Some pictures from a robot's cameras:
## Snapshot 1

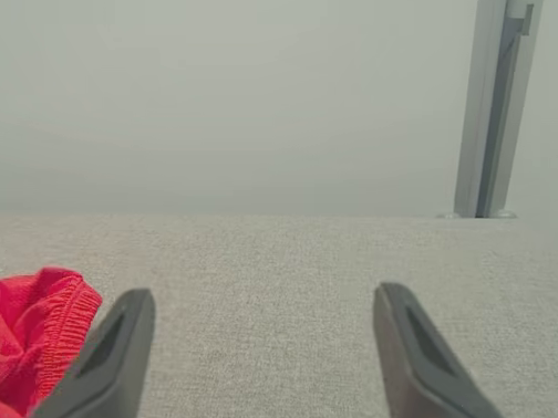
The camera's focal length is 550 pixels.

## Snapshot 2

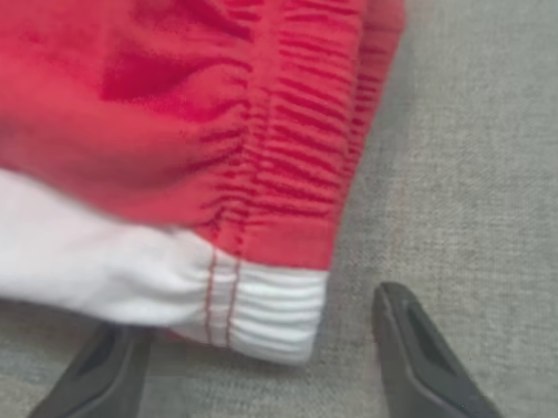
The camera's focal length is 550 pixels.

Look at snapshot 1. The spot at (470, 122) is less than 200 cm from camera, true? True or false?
True

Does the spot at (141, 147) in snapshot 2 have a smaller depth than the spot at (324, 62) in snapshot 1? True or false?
True

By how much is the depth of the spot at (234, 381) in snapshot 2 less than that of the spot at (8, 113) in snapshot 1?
67.0 cm

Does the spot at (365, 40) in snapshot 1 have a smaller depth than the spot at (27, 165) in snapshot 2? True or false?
False

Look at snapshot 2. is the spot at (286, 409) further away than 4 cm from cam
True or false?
True

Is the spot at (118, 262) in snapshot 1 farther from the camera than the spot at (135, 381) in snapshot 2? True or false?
True

